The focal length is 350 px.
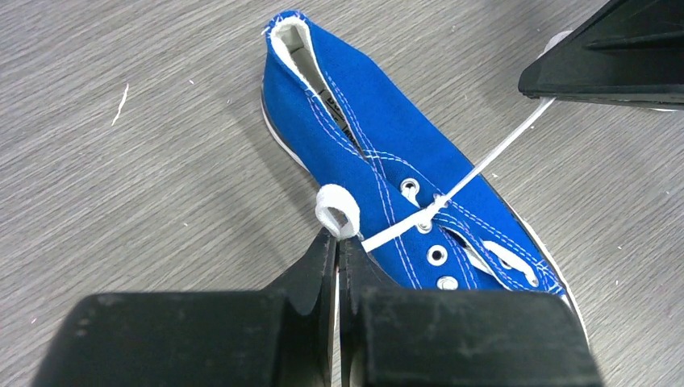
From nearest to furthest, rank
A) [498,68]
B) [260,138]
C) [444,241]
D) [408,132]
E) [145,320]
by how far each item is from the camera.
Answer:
[145,320] < [444,241] < [408,132] < [260,138] < [498,68]

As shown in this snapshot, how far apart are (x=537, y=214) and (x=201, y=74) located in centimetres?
23.4

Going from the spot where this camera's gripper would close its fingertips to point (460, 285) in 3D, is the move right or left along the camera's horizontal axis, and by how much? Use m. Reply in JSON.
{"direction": "right", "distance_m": 0.060}

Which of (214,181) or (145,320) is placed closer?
(145,320)

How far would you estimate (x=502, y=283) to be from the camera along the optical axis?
0.576 feet

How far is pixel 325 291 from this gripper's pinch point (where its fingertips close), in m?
0.07

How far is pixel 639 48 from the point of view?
0.514 feet

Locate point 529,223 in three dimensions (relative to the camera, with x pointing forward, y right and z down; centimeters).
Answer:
(23.0, 12.5, 1.9)

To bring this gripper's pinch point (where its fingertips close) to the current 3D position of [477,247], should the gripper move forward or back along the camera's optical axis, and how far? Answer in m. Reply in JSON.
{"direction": "forward", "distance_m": 0.022}

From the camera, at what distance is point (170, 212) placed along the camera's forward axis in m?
0.20

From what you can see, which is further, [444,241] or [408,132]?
[408,132]

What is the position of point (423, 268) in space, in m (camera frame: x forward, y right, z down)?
(0.165, 0.038, 0.035)

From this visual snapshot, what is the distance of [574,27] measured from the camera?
0.818ft

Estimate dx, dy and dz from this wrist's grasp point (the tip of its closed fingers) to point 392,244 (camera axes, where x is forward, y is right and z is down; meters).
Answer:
(0.013, 0.027, 0.005)

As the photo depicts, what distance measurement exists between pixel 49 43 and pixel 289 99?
15.8cm

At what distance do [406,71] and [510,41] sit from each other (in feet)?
0.26

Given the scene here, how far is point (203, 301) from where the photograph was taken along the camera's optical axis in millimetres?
34

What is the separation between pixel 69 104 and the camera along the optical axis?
0.654 ft

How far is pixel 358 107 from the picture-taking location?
18.2cm

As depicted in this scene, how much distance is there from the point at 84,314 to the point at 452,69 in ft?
0.80

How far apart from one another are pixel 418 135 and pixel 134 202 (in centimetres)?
16.6

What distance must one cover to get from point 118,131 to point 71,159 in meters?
0.03

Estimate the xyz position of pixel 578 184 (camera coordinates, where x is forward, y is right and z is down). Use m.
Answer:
(0.238, 0.163, -0.007)

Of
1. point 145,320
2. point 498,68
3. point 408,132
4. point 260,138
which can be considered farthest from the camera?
point 498,68

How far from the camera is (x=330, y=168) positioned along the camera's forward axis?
0.16m

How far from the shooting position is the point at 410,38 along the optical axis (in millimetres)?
232
